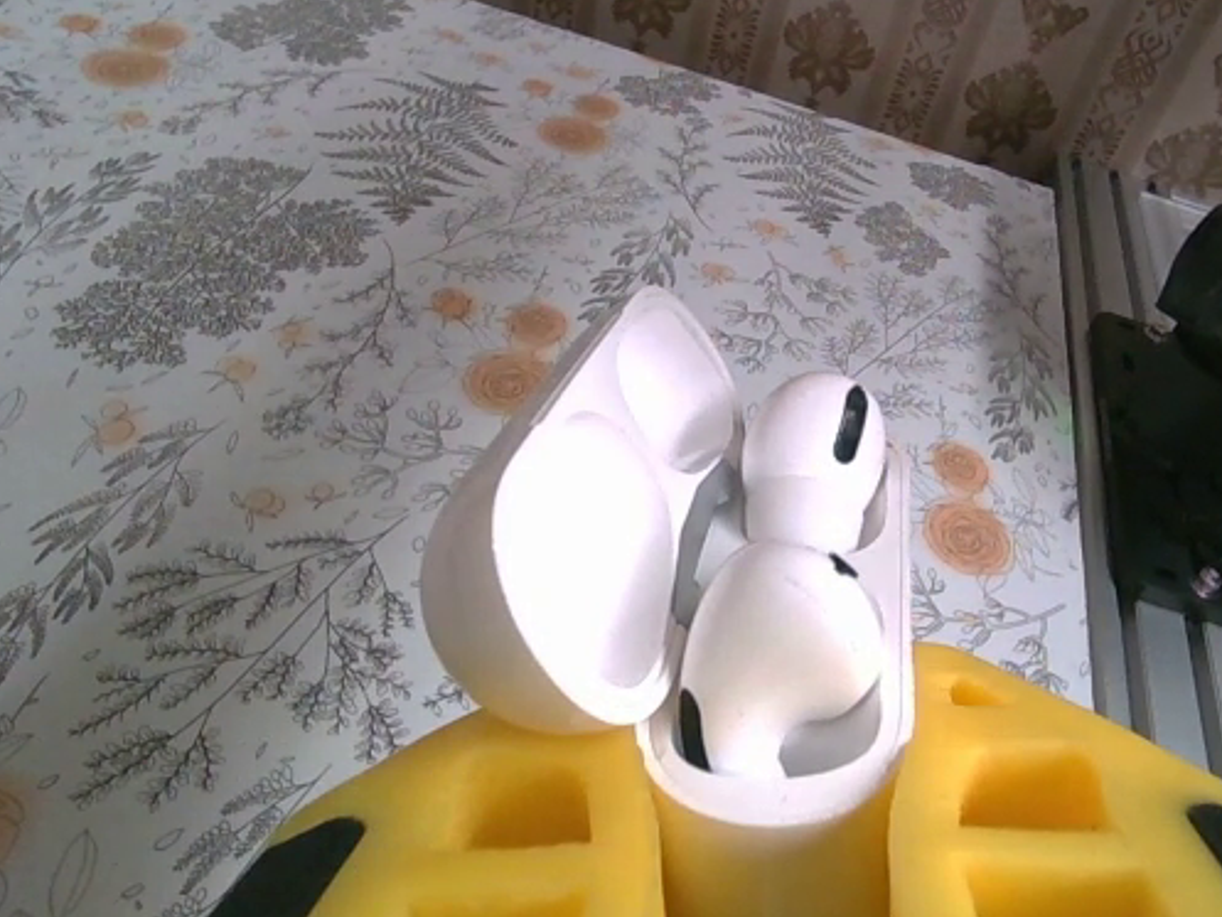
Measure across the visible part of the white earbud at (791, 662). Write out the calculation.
Real size ~ 1.4 cm
Opposite edges: (688, 653), (879, 670)
Size in pixels = sqrt((879 - 688)**2 + (670 - 653)**2) = 192 px
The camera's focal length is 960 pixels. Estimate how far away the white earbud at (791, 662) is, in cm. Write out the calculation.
Depth = focal length * real size / size in pixels = 960 * 1.4 / 192 = 7.0 cm
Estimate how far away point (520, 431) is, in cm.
7.6
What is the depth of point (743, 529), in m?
0.098
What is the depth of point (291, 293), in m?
0.413
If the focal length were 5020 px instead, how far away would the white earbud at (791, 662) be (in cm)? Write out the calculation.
Depth = focal length * real size / size in pixels = 5020 * 1.4 / 192 = 36.6 cm
